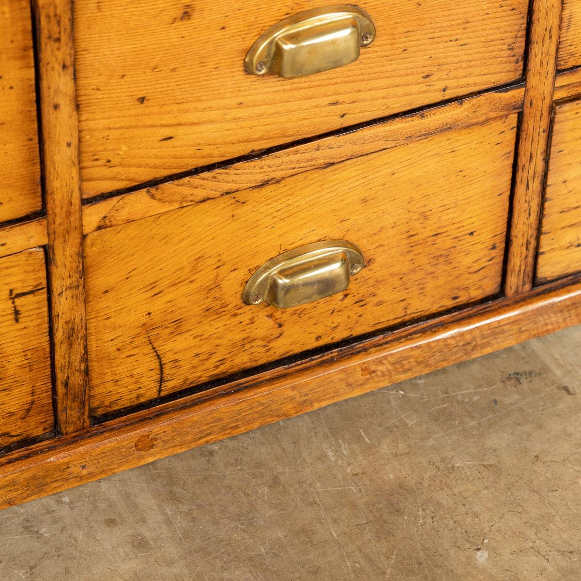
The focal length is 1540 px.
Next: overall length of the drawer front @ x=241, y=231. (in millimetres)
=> I make the drawer front @ x=241, y=231 about 320 mm.
